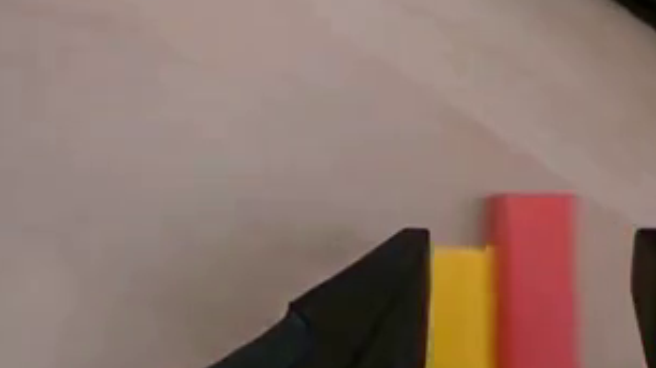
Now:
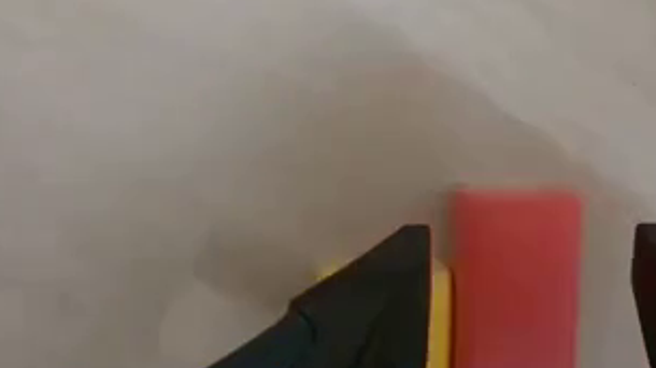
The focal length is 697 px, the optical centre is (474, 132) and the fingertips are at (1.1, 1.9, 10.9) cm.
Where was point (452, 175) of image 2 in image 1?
[481, 184]
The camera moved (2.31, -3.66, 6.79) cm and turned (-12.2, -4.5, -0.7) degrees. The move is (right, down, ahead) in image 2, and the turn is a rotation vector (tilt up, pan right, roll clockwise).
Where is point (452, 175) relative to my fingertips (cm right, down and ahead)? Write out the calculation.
Same point in image 1: (481, 184)
Lens distortion: small
With the camera's turn undone = (481, 184) rotated by (12.2, 4.5, 0.7) degrees = (537, 35)
Parallax in y = 35 - 175 = -140 px
Pixels from centre = 35 - 132 = -97 px
Depth = (focal length * move down - pixels from centre * move ahead) / parallax = (697 * (-3.66) - (-97) * 6.79) / (-140) = (-2551.02 - (-658.63)) / (-140) = -1892.39 / (-140) = 13.5 cm
Right of the camera = (x - centre x) * depth / focal length = (452 - 474) * 13.5 / 697 = -0.4 cm
Down from the camera = (y - centre y) * depth / focal length = (175 - 132) * 13.5 / 697 = 0.8 cm
Offset = (right, down, depth) - fingertips = (-0.4, 0.8, 13.5) - (1.1, 1.9, 10.9) = (-1.5, -1.1, 2.6) cm
Between the fingers? no
